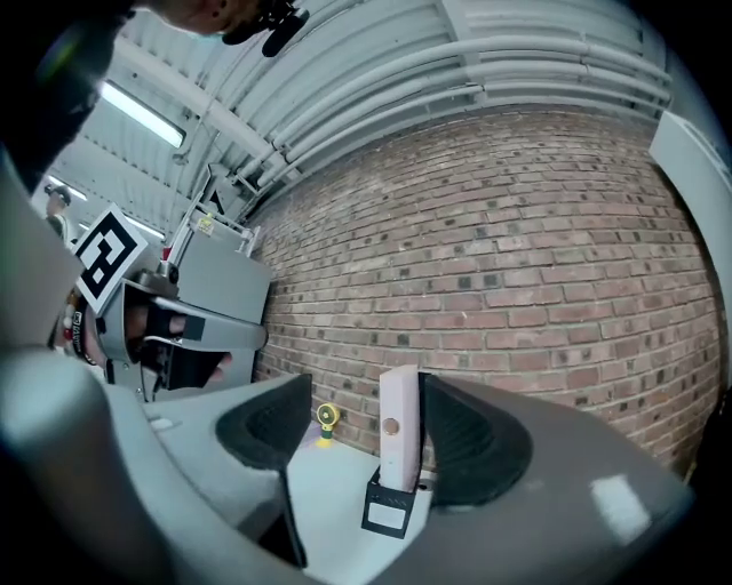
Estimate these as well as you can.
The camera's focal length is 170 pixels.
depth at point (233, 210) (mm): 1824
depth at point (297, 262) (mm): 993
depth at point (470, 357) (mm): 427
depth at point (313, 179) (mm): 1329
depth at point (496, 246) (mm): 479
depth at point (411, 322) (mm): 547
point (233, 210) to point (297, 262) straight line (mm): 1788
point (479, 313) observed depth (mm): 450
